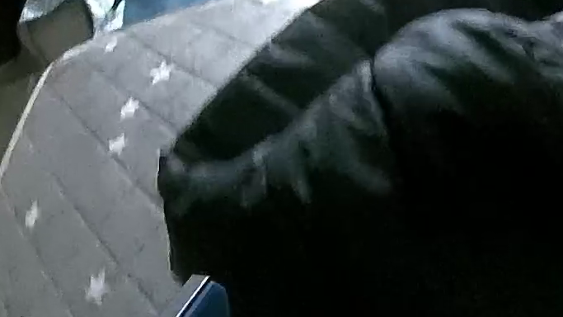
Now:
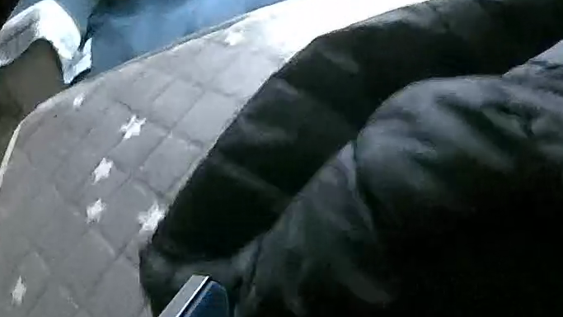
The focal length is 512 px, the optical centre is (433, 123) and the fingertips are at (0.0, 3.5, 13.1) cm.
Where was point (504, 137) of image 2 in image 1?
[507, 55]
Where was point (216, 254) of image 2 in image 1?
[231, 155]
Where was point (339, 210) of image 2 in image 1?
[351, 108]
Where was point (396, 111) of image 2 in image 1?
[413, 31]
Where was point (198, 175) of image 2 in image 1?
[222, 91]
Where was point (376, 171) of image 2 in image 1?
[389, 76]
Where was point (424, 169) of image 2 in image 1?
[432, 75]
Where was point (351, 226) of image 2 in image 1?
[361, 121]
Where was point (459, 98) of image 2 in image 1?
[470, 21]
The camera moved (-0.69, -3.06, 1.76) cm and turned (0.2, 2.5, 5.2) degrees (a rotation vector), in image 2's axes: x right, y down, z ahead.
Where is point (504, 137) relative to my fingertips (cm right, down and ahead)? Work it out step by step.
In image 1: (507, 55)
Lens distortion: small
Without the rotation = (507, 55) rotated by (-0.2, -2.5, -5.2) degrees = (478, 52)
Shift in y = 52 - 137 = -85 px
Pixels from centre = 52 - 123 = -71 px
Depth = (focal length × move down - pixels from centre × move ahead) / shift = (512 × (-3.06) - (-71) × 1.76) / (-85) = (-1566.72 - (-124.96)) / (-85) = -1441.76 / (-85) = 17.0 cm
Right of the camera = (x - centre x) × depth / focal length = (504 - 433) × 17.0 / 512 = 2.4 cm
Down from the camera = (y - centre y) × depth / focal length = (137 - 123) × 17.0 / 512 = 0.5 cm
Offset = (right, down, depth) - fingertips = (2.4, 0.5, 17.0) - (0.0, 3.5, 13.1) = (2.4, -3.0, 3.9) cm
Would closing now pinch that exact spot? no
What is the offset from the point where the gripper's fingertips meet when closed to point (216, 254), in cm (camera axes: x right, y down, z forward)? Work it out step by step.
In image 1: (231, 155)
Lens distortion: too large to triangulate
Depth ≈ 19.8 cm
Right of the camera ≈ -9.2 cm
Down from the camera ≈ 5.5 cm
Offset = (right, down, depth) - fingertips = (-9.2, 5.5, 19.8) - (0.0, 3.5, 13.1) = (-9.2, 2.0, 6.7) cm
Would closing now pinch that exact spot? no
